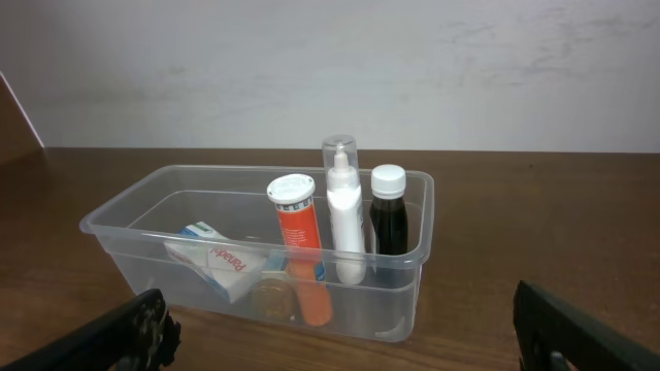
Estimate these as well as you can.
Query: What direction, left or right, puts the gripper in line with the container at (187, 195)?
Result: Left
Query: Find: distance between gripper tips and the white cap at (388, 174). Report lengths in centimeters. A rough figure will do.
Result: 21 cm
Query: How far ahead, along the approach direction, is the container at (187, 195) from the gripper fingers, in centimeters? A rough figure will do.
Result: 30 cm
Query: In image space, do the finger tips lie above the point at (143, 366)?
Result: Yes
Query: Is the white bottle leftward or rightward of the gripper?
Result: Right
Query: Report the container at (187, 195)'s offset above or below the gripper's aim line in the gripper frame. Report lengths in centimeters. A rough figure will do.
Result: Down 12 cm
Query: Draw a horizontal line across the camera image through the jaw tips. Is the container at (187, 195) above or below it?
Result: Above
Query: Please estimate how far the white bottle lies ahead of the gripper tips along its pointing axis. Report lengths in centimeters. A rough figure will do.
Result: 20 cm
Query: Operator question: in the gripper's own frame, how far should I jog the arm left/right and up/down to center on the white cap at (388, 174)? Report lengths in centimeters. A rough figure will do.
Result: Right 5 cm, down 4 cm
